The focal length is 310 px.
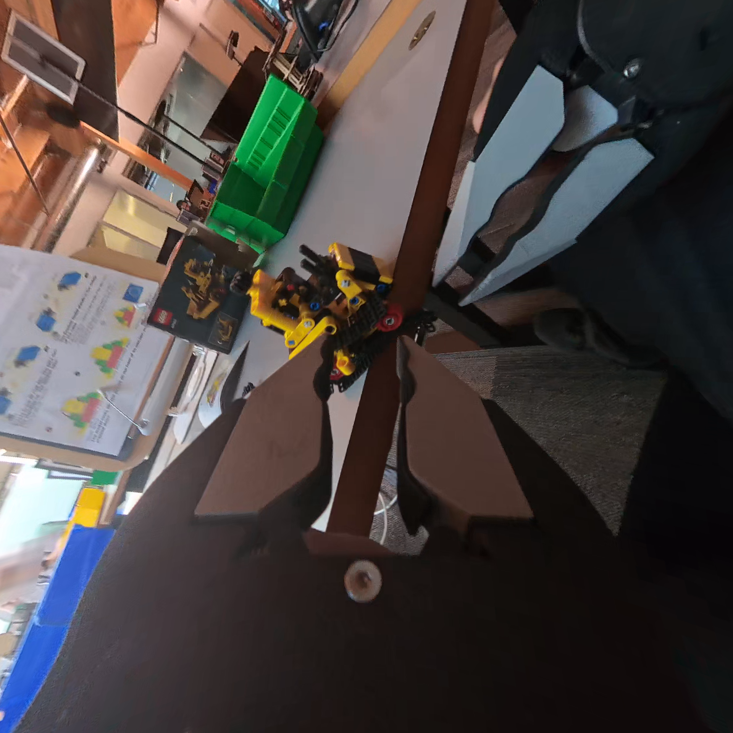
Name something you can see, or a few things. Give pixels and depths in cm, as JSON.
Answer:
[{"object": "lego box", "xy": [198, 301], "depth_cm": 47.0}, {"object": "black track", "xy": [365, 329], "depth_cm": 16.8}, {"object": "propped instruction sheet", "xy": [67, 349], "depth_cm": 47.9}, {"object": "red wheel", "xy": [390, 319], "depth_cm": 17.3}]

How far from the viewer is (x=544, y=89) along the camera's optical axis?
134mm

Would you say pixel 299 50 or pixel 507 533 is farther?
pixel 299 50

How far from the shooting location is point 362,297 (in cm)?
17.0

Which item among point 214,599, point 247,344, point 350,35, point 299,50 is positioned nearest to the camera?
point 214,599

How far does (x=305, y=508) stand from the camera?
0.071 meters

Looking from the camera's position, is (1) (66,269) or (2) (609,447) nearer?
(1) (66,269)

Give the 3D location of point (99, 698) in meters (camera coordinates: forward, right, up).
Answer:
(0.039, -0.034, -0.042)

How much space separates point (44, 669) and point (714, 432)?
31.37 inches

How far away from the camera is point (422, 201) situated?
21.9 centimetres

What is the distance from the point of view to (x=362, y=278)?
0.169 m

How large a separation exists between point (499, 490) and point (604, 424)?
81.6cm

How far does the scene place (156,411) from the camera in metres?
0.471

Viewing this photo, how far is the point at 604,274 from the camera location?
208 mm

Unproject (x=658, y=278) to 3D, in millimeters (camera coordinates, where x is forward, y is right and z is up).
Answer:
(184, 175, 53)

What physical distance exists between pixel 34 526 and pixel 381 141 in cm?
533.2

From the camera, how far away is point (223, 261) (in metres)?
0.493

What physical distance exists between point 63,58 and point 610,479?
3.134 m
